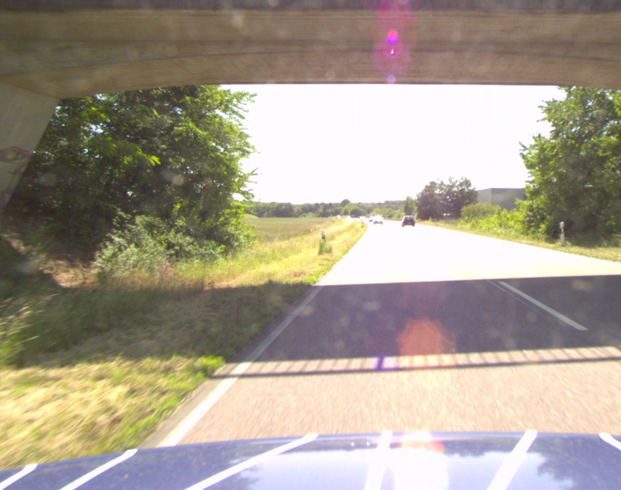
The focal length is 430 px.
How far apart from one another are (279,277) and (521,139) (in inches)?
788

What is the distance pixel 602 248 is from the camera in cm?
1544

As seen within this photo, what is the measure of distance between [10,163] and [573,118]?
21.1 metres

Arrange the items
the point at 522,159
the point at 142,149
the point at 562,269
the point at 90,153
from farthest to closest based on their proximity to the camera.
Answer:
the point at 522,159 → the point at 142,149 → the point at 90,153 → the point at 562,269

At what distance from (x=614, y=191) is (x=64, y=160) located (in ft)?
65.6

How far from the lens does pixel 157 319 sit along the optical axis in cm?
773

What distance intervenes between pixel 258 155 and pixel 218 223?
521 cm

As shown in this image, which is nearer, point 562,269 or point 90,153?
point 562,269

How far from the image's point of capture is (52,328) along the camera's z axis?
5878 mm

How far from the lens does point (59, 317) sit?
6521 mm

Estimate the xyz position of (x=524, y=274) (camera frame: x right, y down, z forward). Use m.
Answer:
(5.81, 0.81, 10.66)

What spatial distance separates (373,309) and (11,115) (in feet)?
32.9

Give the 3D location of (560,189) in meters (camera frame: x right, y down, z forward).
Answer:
(14.36, -3.12, 22.03)

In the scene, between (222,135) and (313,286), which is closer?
(313,286)

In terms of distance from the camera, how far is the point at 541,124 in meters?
21.5

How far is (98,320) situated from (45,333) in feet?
2.01

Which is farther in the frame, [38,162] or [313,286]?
[38,162]

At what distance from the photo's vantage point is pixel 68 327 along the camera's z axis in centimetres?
661

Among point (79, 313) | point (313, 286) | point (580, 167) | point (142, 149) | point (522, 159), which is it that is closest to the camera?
point (79, 313)

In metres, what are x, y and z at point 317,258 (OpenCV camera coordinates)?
(0.42, 0.48, 15.76)

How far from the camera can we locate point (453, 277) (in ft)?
35.3

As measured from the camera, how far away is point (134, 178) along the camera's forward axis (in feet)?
52.6

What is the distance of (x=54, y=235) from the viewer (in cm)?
1334
